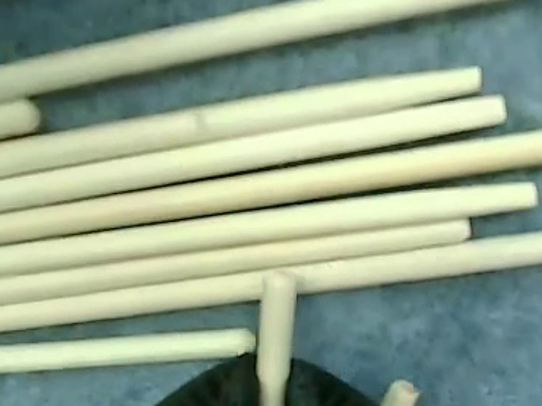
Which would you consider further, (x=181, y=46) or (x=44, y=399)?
(x=44, y=399)

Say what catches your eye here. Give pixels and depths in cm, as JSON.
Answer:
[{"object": "chopstick", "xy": [275, 303], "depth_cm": 11.7}]

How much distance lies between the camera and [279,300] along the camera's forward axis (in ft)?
0.384

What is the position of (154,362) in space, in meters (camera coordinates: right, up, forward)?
(-0.023, -0.032, 0.132)

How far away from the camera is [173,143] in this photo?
0.374 ft

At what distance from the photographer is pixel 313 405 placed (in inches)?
4.32

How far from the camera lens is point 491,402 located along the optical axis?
127 millimetres

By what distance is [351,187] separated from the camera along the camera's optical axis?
11.1 centimetres

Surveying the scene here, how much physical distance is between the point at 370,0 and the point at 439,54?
15 mm

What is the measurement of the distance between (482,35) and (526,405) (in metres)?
0.072

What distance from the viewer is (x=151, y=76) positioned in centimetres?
11.4

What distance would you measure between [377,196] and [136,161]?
42 mm

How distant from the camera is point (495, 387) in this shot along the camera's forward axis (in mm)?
126

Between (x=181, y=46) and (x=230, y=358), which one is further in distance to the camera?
(x=230, y=358)

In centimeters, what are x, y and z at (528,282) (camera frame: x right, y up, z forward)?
(4.8, -1.5, 11.9)

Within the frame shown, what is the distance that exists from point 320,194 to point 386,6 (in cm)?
3.2

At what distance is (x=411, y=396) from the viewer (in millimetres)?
126
